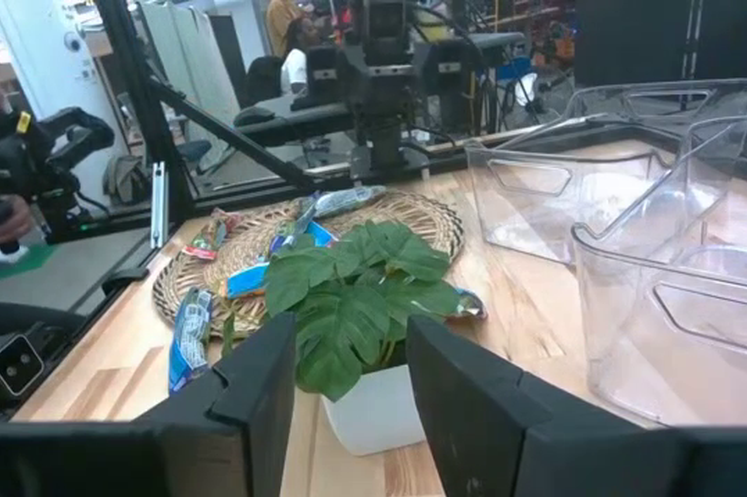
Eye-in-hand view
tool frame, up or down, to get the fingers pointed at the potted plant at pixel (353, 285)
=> Down.
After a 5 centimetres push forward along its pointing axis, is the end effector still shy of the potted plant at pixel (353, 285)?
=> Yes.
